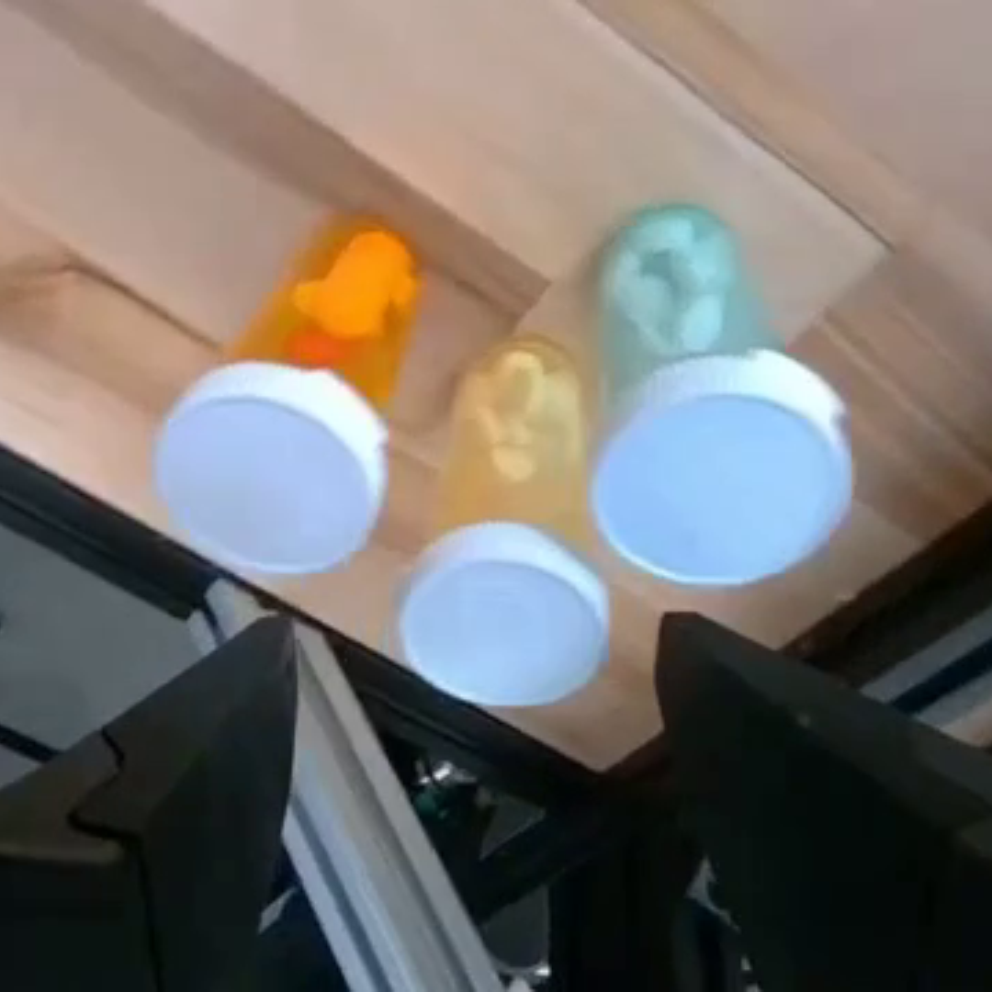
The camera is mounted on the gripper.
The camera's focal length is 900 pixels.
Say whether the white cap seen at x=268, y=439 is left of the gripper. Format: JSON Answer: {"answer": true}
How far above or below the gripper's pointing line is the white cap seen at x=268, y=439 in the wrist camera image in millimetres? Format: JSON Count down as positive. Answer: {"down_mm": -26}
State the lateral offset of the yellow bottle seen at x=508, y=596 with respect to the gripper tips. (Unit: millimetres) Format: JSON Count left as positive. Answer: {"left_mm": -2}
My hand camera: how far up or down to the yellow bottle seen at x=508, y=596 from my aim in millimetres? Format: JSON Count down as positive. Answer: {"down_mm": -6}
